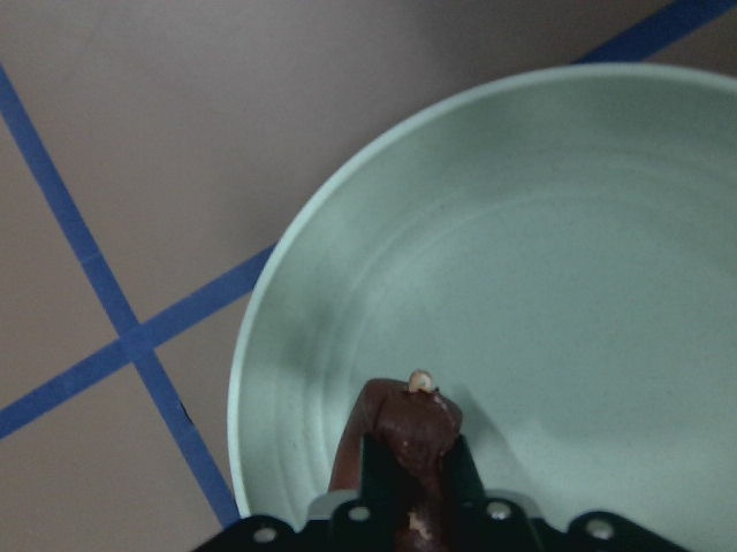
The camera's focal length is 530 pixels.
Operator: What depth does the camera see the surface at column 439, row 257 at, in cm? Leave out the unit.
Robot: 16.2
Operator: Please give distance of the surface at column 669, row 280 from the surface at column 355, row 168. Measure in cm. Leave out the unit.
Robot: 9.4
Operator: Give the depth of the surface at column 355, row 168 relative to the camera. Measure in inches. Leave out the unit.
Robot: 5.6
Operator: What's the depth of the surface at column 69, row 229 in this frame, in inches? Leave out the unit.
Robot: 7.5
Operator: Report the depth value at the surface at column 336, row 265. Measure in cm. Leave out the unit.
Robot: 16.0
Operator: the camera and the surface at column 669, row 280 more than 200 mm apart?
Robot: No
